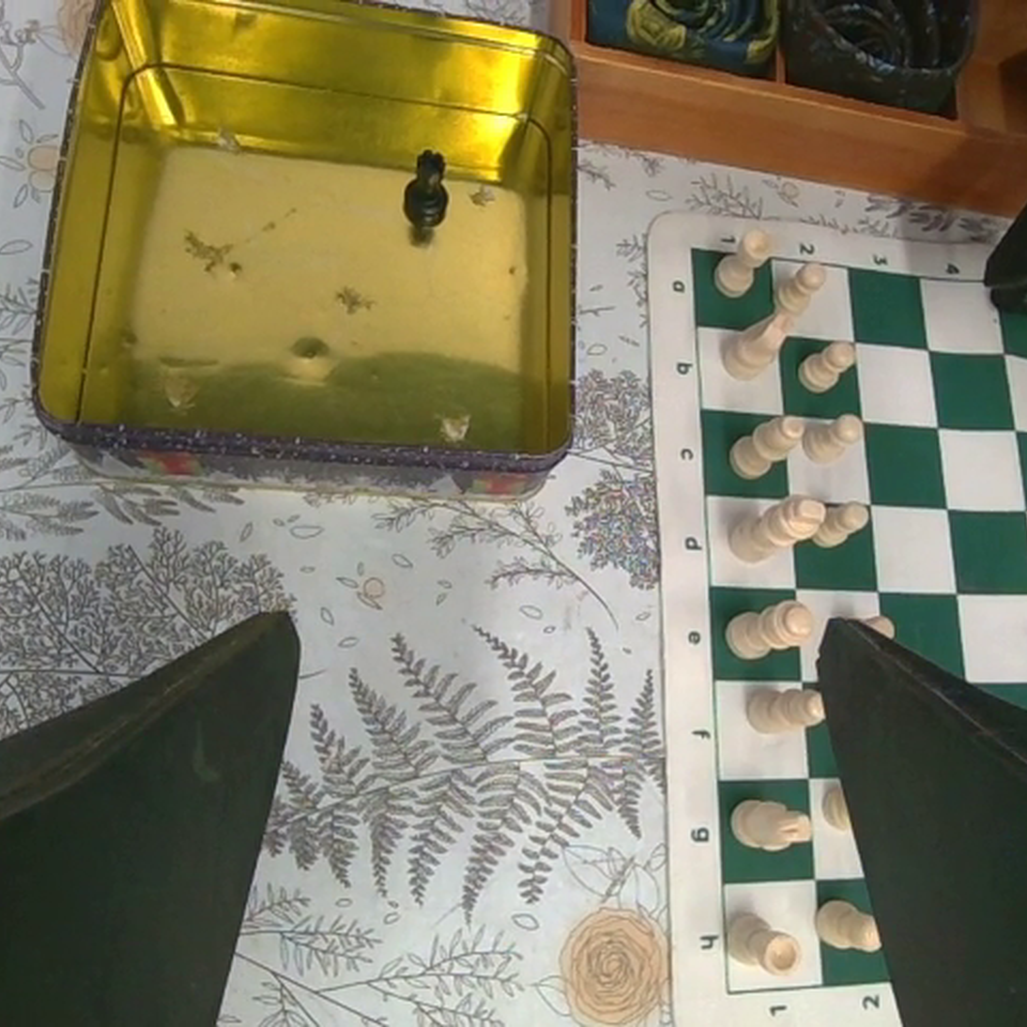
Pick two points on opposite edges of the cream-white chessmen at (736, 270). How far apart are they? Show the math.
True size ≈ 3.0 cm
Endpoints: (723, 292), (762, 232)
Apparent size = √((762 - 723)² + (292 - 232)²) = 72 px
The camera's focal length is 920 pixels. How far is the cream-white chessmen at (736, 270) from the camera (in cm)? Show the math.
Depth = focal length · true size / apparent size = 920 · 3.0 / 72 = 38.3 cm
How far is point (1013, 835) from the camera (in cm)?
8.6
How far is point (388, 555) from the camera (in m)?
0.339
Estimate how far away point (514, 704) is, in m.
0.336
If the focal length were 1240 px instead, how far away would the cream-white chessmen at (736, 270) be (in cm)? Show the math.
Depth = focal length · true size / apparent size = 1240 · 3.0 / 72 = 51.7 cm
